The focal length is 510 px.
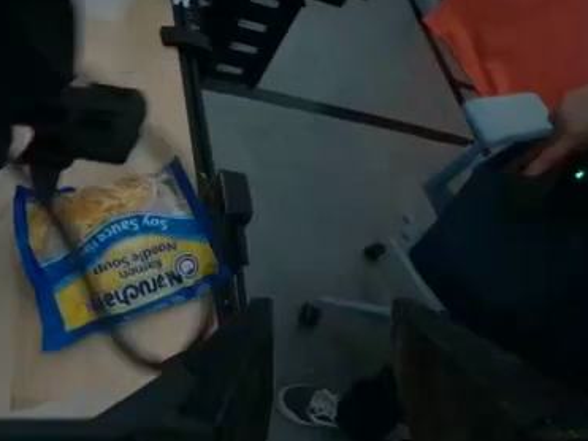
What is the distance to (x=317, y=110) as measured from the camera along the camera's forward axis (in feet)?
7.092

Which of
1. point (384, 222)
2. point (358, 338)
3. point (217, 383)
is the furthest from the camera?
point (384, 222)

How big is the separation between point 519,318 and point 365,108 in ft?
4.887

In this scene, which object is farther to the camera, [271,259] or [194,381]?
[271,259]

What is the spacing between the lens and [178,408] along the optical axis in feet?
0.199

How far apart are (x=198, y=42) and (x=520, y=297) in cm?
78.5

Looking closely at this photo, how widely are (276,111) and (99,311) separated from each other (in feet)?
5.690

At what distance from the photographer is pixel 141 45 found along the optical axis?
0.564m

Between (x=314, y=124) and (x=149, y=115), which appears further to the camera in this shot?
(x=314, y=124)

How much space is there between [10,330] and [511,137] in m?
0.820

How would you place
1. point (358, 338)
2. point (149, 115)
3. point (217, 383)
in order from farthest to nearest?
point (358, 338), point (149, 115), point (217, 383)

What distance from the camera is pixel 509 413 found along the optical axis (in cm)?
6.0

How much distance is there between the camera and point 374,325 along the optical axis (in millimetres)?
1667

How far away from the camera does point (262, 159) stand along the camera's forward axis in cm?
185.2

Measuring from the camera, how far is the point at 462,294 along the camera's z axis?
1.118 m

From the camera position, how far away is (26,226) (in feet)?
1.224

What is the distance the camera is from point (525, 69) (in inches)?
108.27

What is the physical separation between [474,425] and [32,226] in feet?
1.234

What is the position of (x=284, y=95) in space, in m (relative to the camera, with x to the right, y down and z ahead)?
(-0.039, -0.505, 2.105)

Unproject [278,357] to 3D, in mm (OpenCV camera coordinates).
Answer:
(-45, 393, 1462)

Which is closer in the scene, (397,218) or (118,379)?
(118,379)

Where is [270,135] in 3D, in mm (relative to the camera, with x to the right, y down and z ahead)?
(-89, -318, 1942)

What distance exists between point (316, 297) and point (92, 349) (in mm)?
1295
